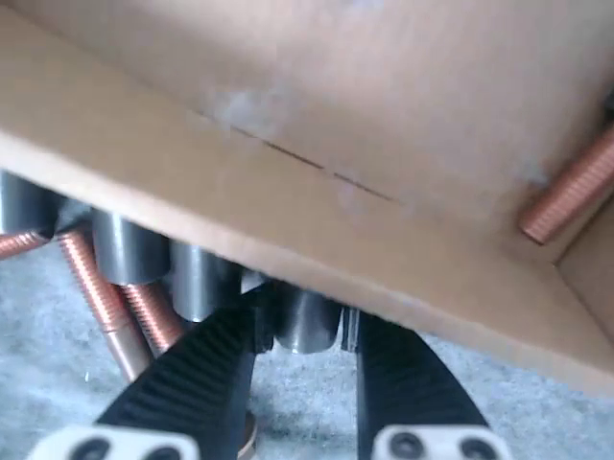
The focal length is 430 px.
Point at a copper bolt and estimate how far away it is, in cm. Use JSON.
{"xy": [585, 179], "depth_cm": 9.8}
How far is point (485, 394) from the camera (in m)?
0.142
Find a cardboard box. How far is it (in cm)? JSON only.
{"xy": [355, 149], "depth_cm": 10.6}
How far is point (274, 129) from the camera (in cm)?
10.5
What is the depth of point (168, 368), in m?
0.092
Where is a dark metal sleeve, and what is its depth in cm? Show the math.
Location: (130, 251)
Opposite edges: (95, 248), (167, 244)
Apparent span = √((167 - 95)² + (248 - 244)²) = 72 px
Actual span ≈ 1.7 cm
Distance from the camera = focal length · actual span / apparent span = 430 · 1.7 / 72 = 10.2 cm
